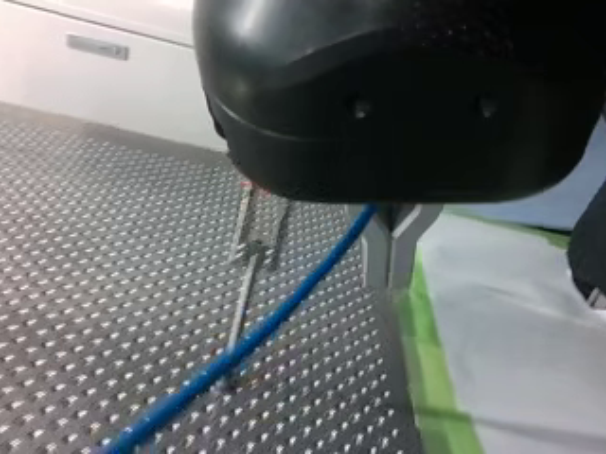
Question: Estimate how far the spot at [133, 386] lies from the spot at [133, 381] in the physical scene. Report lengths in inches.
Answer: 0.2 inches

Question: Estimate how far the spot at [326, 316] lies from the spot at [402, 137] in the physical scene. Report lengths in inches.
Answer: 18.2 inches

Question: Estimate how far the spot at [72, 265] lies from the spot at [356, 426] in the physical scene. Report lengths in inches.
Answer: 11.2 inches

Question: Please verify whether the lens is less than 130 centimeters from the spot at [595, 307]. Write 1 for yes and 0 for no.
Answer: 1

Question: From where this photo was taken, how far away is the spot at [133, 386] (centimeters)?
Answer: 41.2 centimeters

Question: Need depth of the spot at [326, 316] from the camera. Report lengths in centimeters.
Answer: 54.1 centimeters

